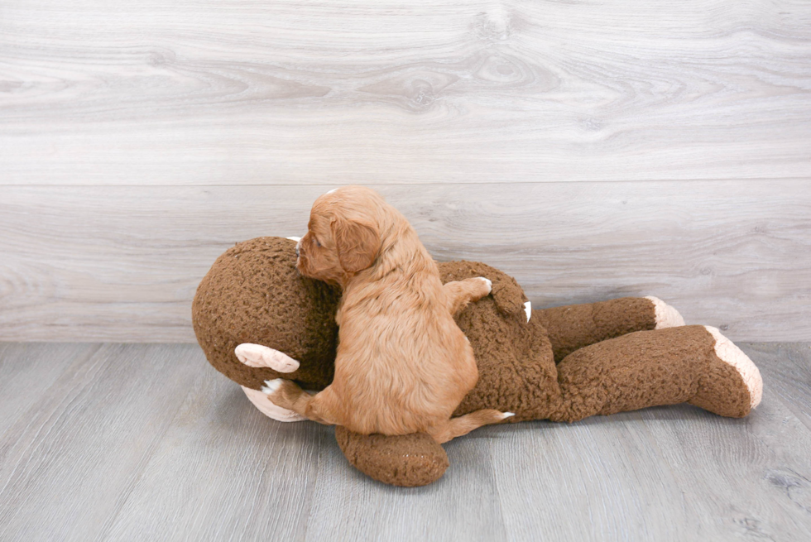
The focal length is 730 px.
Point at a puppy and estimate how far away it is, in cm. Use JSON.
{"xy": [387, 325], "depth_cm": 67.3}
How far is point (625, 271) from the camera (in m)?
0.890
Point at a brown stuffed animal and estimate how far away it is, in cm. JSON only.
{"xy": [502, 341], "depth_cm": 75.6}
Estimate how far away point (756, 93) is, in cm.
82.0
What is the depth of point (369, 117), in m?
0.828
